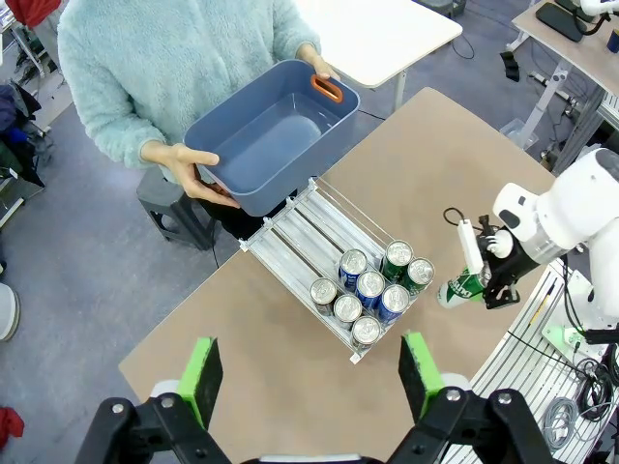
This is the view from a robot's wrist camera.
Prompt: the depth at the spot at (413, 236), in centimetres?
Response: The camera is 79.8cm from the spot at (413, 236).

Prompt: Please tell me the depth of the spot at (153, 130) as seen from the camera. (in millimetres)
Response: It's about 615mm away.

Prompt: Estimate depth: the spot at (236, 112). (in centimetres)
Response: I'd estimate 64.4cm.

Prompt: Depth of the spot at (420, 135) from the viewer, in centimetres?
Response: It's roughly 91.1cm from the lens.

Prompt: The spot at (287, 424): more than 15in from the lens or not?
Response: Yes.

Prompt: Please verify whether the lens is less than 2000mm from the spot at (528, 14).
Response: Yes.

